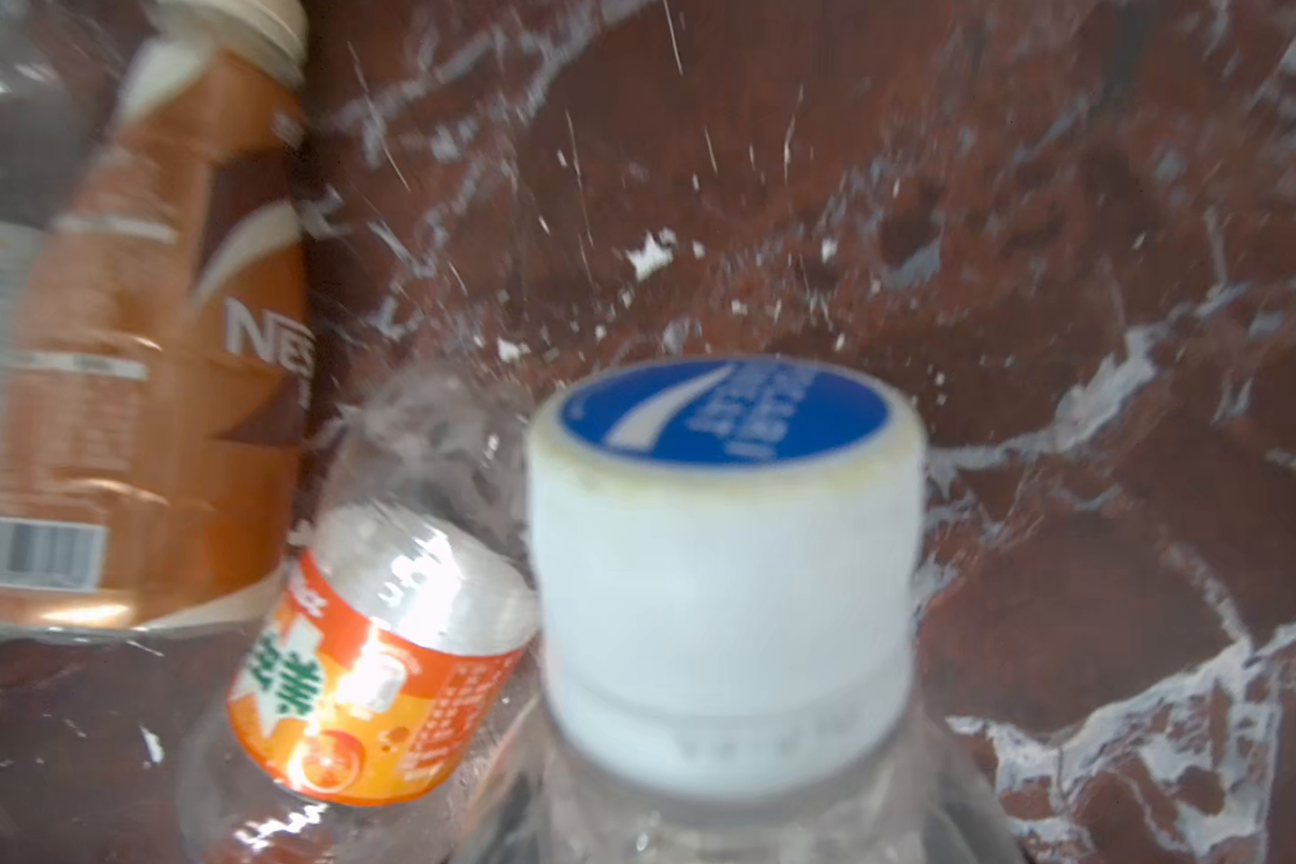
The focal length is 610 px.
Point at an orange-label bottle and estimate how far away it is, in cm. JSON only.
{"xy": [357, 711], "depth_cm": 13.6}
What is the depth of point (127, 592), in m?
0.14
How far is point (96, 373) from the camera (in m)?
0.14
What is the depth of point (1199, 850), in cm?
17.4
